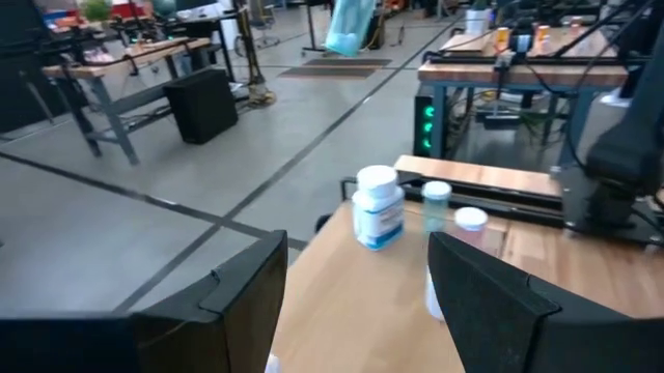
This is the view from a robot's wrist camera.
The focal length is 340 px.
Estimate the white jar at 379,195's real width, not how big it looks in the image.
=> 5.3 cm
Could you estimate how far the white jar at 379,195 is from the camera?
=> 34.5 cm
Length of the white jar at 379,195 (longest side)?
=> 9.1 cm
